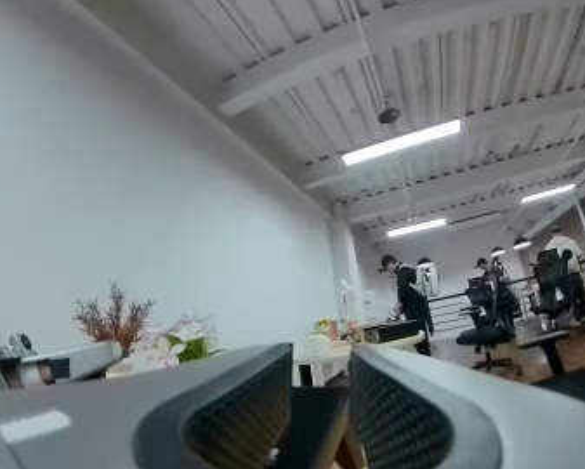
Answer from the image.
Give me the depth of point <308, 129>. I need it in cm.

292.0

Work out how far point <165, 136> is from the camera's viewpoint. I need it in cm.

172.6

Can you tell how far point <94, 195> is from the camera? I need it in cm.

123.7

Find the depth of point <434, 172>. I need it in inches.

155.1

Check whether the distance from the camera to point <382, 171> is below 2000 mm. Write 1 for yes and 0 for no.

0

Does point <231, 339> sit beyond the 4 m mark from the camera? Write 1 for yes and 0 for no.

0

